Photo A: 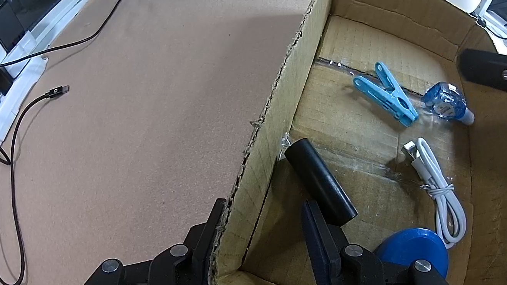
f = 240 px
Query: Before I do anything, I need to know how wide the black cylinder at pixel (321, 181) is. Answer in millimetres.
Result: 16 millimeters
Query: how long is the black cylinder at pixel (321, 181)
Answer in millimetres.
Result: 52 millimeters
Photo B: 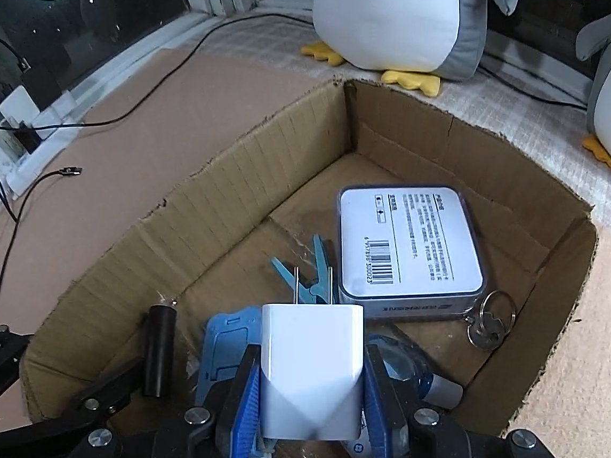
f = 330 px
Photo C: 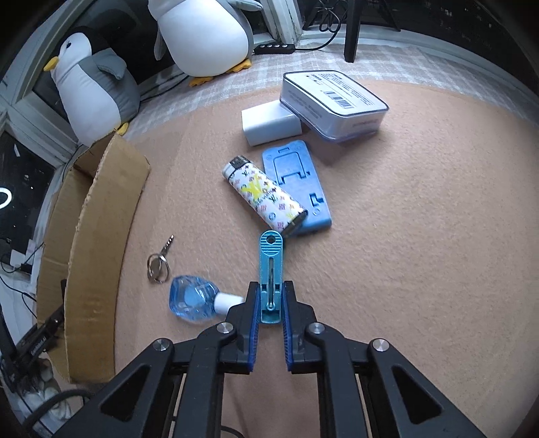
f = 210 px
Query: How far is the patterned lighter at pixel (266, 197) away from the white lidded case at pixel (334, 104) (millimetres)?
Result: 79 millimeters
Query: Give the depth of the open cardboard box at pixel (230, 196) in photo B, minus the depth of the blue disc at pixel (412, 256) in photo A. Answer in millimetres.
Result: 78 millimeters
